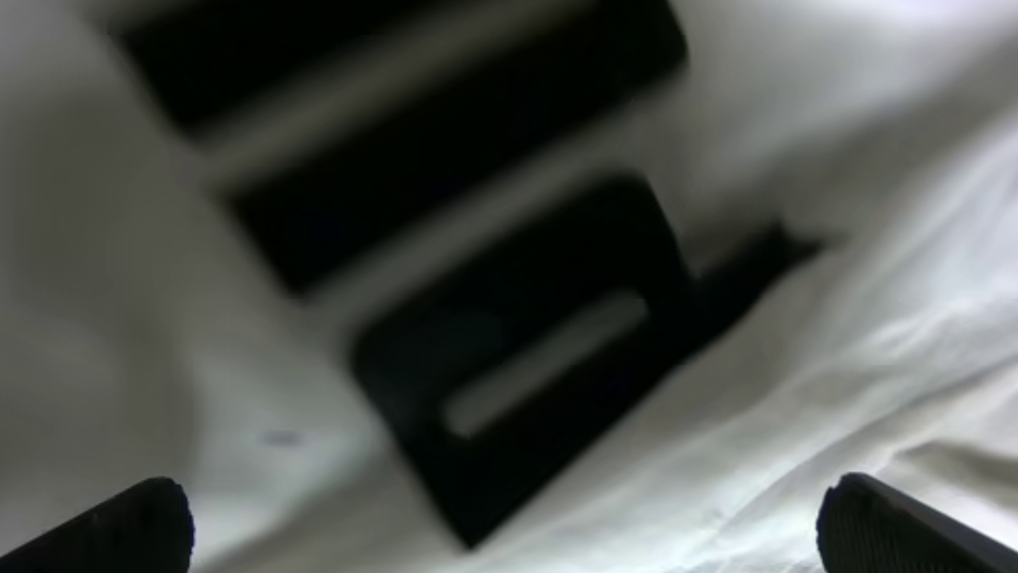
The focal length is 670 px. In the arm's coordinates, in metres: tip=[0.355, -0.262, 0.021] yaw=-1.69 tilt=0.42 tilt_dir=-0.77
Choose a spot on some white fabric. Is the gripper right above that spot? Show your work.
White fabric: at (918, 99)
Going straight down, the gripper lands at: (464, 445)
Offset right in the picture ≈ 0.089 m
Offset up in the picture ≈ 0.064 m
Picture right, in the arm's axes = (cos(yaw), sin(yaw)) = (cos(-1.69), sin(-1.69)) = (-0.119, -0.993)
Picture up, in the arm's axes = (-sin(yaw), cos(yaw)) = (0.993, -0.119)
Move = offset right × picture right + offset up × picture up = 0.089 × (-0.119, -0.993) + 0.064 × (0.993, -0.119) = (0.053, -0.096) m
Target = tip + move = (0.355, -0.262) + (0.053, -0.096) = (0.408, -0.358) m
Distance to move = √(0.053² + (-0.096)²) = 0.110 m
Lined up (within 0.02 m)? 0.110 ≥ 0.02, so no
